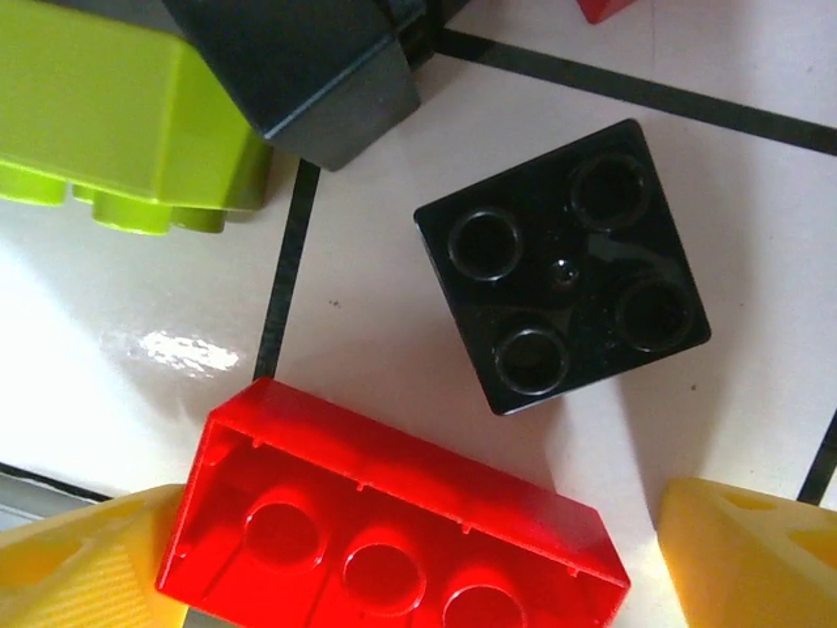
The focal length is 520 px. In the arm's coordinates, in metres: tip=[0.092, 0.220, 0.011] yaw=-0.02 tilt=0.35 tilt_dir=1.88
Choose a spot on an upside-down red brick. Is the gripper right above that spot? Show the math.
Upside-down red brick: at (392, 517)
Spot straight below the gripper: (429, 510)
Gap right in the image ≈ -0.004 m
Gap up in the image ≈ 0.004 m
Image right, in the arm's axes = (cos(yaw), sin(yaw)) = (cos(-0.02), sin(-0.02)) = (1.000, -0.020)
Image up, in the arm's axes = (-sin(yaw), cos(yaw)) = (0.020, 1.000)
Move = gap right × image right + gap up × image up = -0.004 × (1.000, -0.020) + 0.004 × (0.020, 1.000) = (-0.004, 0.004) m
Goal = tip + move = (0.092, 0.220) + (-0.004, 0.004) = (0.088, 0.224) m
Length of the move = √((-0.004)² + 0.004²) = 0.006 m
Lined up (within 0.02 m)? 0.006 < 0.02, so yes
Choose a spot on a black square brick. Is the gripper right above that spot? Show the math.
Black square brick: at (563, 266)
Spot straight below the gripper: (429, 510)
Gap right in the image ≈ 0.021 m
Gap up in the image ≈ 0.043 m
Image right, in the arm's axes = (cos(yaw), sin(yaw)) = (cos(-0.02), sin(-0.02)) = (1.000, -0.020)
Image up, in the arm's axes = (-sin(yaw), cos(yaw)) = (0.020, 1.000)
Move = gap right × image right + gap up × image up = 0.021 × (1.000, -0.020) + 0.043 × (0.020, 1.000) = (0.022, 0.043) m
Goal = tip + move = (0.092, 0.220) + (0.022, 0.043) = (0.114, 0.263) m
Length of the move = √(0.022² + 0.043²) = 0.048 m
Lined up (within 0.02 m)? 0.048 ≥ 0.02, so no
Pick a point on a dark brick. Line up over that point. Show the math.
Dark brick: at (307, 59)
Spot straight below the gripper: (429, 510)
Gap right in the image ≈ -0.008 m
Gap up in the image ≈ 0.067 m
Image right, in the arm's axes = (cos(yaw), sin(yaw)) = (cos(-0.02), sin(-0.02)) = (1.000, -0.020)
Image up, in the arm's axes = (-sin(yaw), cos(yaw)) = (0.020, 1.000)
Move = gap right × image right + gap up × image up = -0.008 × (1.000, -0.020) + 0.067 × (0.020, 1.000) = (-0.007, 0.067) m
Goal = tip + move = (0.092, 0.220) + (-0.007, 0.067) = (0.085, 0.287) m
Length of the move = √((-0.007)² + 0.067²) = 0.067 m
Already lined up (within 0.02 m)? 0.067 ≥ 0.02, so no
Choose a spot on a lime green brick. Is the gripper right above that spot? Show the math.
Lime green brick: at (118, 118)
Spot straight below the gripper: (429, 510)
Gap right in the image ≈ -0.031 m
Gap up in the image ≈ 0.062 m
Image right, in the arm's axes = (cos(yaw), sin(yaw)) = (cos(-0.02), sin(-0.02)) = (1.000, -0.020)
Image up, in the arm's axes = (-sin(yaw), cos(yaw)) = (0.020, 1.000)
Move = gap right × image right + gap up × image up = -0.031 × (1.000, -0.020) + 0.062 × (0.020, 1.000) = (-0.030, 0.063) m
Goal = tip + move = (0.092, 0.220) + (-0.030, 0.063) = (0.062, 0.283) m
Length of the move = √((-0.030)² + 0.063²) = 0.070 m
Lined up (within 0.02 m)? 0.070 ≥ 0.02, so no
